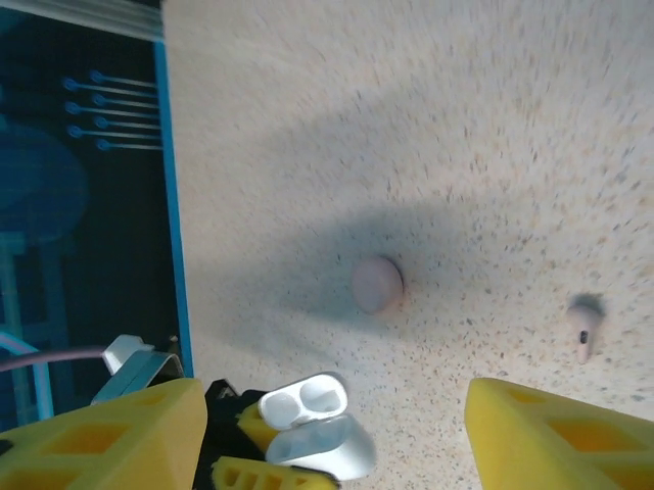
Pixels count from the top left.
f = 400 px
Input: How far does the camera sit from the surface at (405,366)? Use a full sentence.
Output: The distance from the camera to the surface at (405,366) is 12.7 inches.
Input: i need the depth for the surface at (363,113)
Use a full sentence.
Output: From where the picture was taken, the surface at (363,113) is about 13.0 inches away.
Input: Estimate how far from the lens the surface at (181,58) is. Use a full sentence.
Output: The surface at (181,58) has a depth from the camera of 23.9 inches.
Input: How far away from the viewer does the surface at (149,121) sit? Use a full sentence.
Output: Judging by eye, the surface at (149,121) is 27.9 inches from the camera.
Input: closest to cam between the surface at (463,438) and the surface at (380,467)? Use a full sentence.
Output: Between the surface at (463,438) and the surface at (380,467), the one closer to the camera is the surface at (463,438).
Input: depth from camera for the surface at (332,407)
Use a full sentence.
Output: The surface at (332,407) appears at a camera distance of 8.0 inches.
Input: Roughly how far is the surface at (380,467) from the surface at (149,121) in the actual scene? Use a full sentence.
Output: The real-world distance between the surface at (380,467) and the surface at (149,121) is approximately 26.1 inches.
